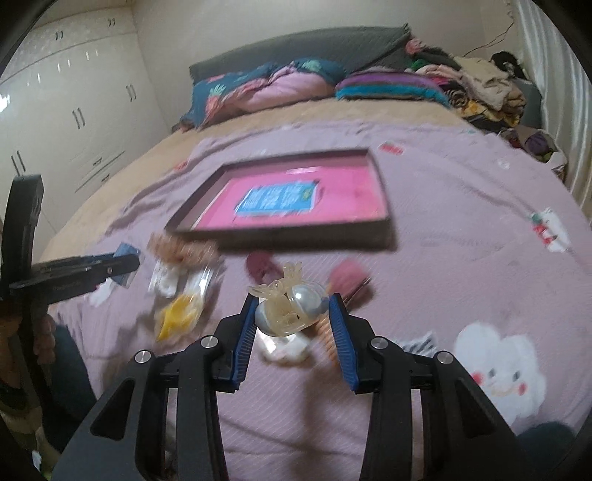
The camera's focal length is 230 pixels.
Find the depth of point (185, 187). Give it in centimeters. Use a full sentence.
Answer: The distance from the camera to point (185, 187) is 47.3 cm.
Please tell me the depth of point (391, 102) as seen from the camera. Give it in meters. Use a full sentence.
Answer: In this image, the depth of point (391, 102) is roughly 0.894 m.
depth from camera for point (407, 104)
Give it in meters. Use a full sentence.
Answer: Point (407, 104) has a depth from the camera of 0.839 m.
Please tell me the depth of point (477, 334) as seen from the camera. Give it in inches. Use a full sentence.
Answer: The distance between the lens and point (477, 334) is 5.6 in.
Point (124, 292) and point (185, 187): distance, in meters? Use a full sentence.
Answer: The actual distance between point (124, 292) and point (185, 187) is close to 0.285 m.
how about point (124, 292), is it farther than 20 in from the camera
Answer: No.
